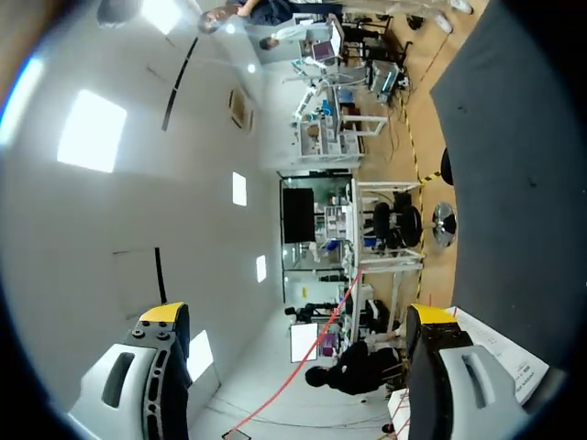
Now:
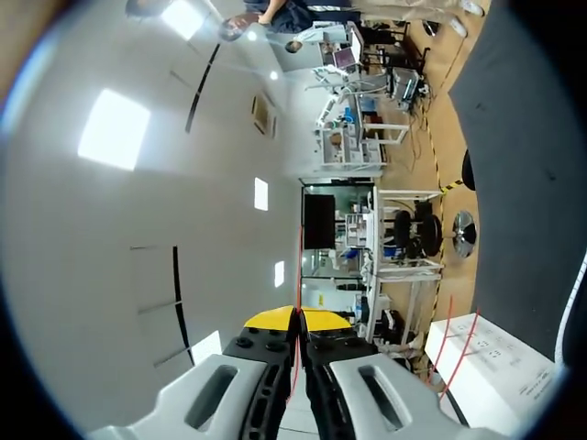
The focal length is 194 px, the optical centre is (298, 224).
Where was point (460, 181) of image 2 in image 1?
[439, 173]
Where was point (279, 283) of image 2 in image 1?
[261, 278]
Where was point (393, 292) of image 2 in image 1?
[375, 282]
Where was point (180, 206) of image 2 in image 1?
[159, 206]
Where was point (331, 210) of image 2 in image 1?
[310, 203]
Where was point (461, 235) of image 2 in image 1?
[441, 225]
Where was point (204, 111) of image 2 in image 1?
[181, 107]
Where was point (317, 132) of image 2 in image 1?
[295, 125]
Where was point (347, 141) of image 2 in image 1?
[324, 133]
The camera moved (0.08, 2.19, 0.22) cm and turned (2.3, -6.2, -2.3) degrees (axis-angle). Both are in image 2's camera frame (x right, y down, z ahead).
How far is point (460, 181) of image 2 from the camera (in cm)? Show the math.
Same point in image 1: (439, 173)
Lens distortion: too large to triangulate
Depth by eye ≈ 116.0 cm
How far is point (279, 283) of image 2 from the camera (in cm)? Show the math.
Same point in image 1: (261, 278)
Lens distortion: small
Without the rotation = (261, 278) rotated by (-2.3, 6.2, 2.3) degrees = (280, 284)
Disparity in x = 280 − 279 = 1 px, too small to triangulate
Depth by eye ≈ 474.7 cm
